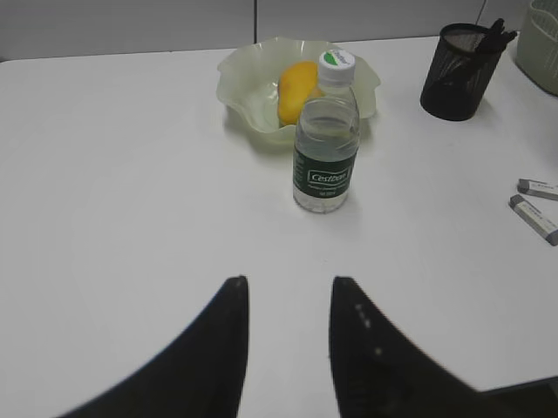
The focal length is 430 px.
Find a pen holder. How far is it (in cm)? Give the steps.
Pixel: (459, 73)
Edge pixels: (447, 119), (476, 25)
Apparent span = sqrt((476 - 447)**2 + (119 - 25)**2) = 98 px
True span ~ 12.7 cm
Depth = focal length * true span / apparent span = 430 * 12.7 / 98 = 55.7 cm
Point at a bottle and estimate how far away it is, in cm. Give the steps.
Pixel: (326, 144)
Edge pixels: (296, 128), (359, 134)
Apparent span = sqrt((359 - 296)**2 + (134 - 128)**2) = 63 px
True span ~ 5.9 cm
Depth = focal length * true span / apparent span = 430 * 5.9 / 63 = 40.3 cm
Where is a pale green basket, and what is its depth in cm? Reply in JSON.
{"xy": [537, 43], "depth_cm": 63.8}
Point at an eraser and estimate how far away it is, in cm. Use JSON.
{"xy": [529, 213], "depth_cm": 46.5}
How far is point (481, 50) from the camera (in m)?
0.55
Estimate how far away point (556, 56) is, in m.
0.61
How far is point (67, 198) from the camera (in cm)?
46.7
